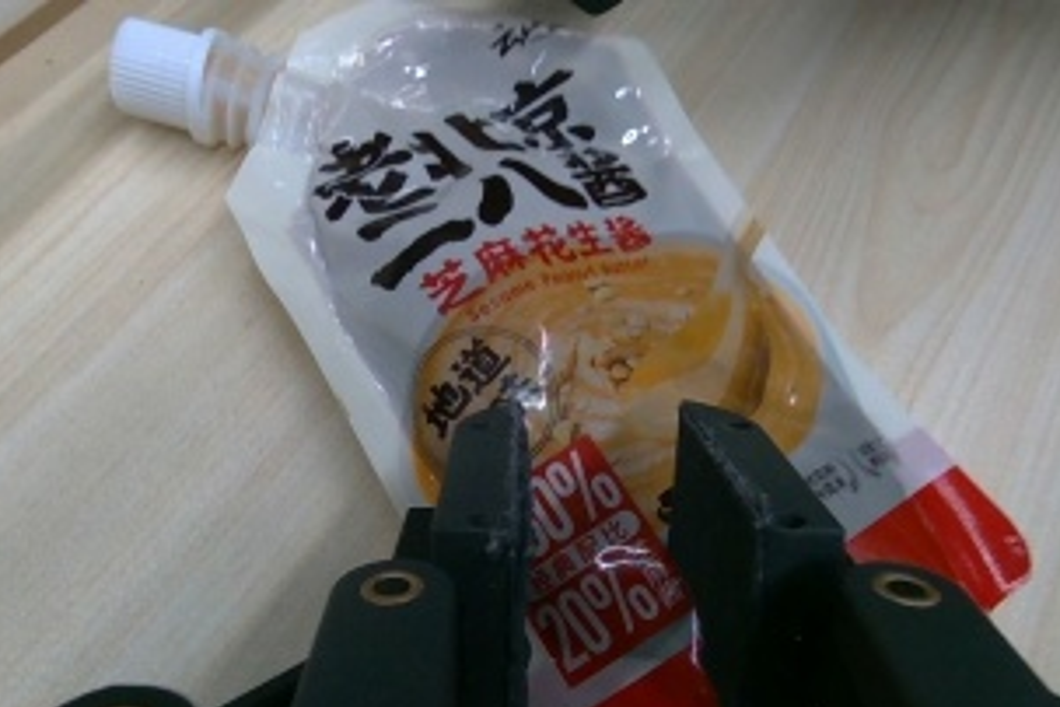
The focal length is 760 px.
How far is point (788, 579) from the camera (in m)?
0.07
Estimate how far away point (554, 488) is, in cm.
11.4
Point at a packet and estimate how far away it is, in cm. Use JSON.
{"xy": [512, 250], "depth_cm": 13.0}
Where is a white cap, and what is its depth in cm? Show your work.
Pixel: (155, 75)
Opposite edges: (113, 62), (201, 82)
Size in the image = sqrt((201 - 113)^2 + (82 - 62)^2) = 90 px
Real size: about 1.7 cm
Distance = focal length * real size / size in the image = 760 * 1.7 / 90 = 14.4 cm
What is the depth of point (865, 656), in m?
0.06
